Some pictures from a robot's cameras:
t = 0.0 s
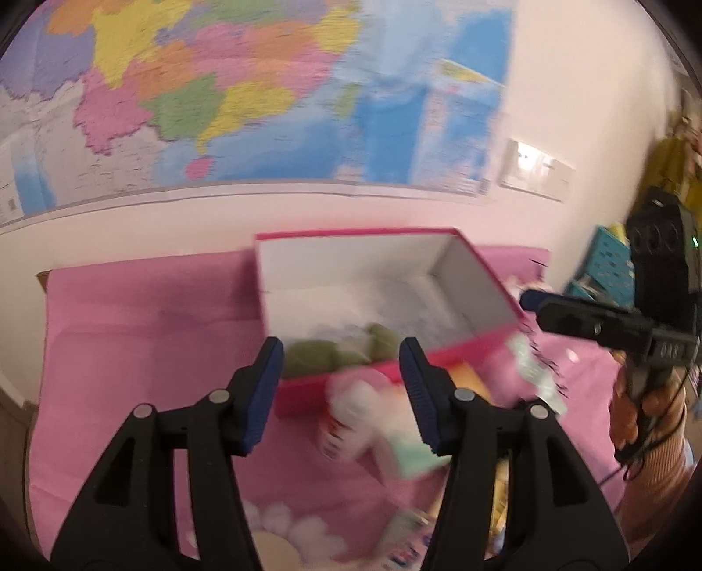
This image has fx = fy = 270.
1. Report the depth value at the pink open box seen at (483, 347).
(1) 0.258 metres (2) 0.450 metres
1
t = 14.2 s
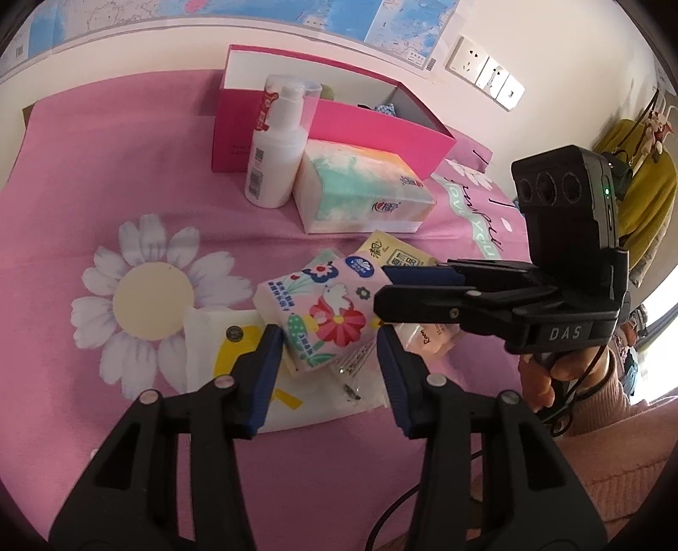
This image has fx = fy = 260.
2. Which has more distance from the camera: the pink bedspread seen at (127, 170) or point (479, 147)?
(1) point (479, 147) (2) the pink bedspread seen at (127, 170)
1
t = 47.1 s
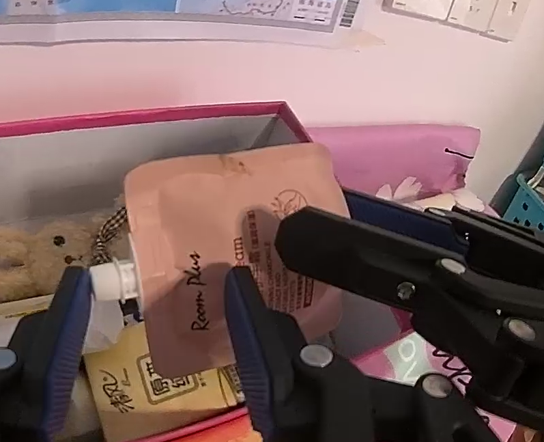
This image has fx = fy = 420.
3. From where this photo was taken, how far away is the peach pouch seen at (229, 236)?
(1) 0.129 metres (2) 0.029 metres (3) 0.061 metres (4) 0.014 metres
1
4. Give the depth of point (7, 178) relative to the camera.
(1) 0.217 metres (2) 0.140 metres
1
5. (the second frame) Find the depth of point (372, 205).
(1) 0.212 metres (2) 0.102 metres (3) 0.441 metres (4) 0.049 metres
1
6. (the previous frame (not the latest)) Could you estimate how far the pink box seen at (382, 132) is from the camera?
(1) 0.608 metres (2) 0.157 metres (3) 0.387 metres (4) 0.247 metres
4
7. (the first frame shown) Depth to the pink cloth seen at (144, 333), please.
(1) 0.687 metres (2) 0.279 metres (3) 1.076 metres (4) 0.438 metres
2
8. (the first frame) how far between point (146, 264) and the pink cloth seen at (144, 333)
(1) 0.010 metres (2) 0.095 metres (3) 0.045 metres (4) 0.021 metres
2
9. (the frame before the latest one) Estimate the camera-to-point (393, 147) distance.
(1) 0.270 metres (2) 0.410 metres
1
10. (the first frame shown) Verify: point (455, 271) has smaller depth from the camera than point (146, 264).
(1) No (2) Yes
1
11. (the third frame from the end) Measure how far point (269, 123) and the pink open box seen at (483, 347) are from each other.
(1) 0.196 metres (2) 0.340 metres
2
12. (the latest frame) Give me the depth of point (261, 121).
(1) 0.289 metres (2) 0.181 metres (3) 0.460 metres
1
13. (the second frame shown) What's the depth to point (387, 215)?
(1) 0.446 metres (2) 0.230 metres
2
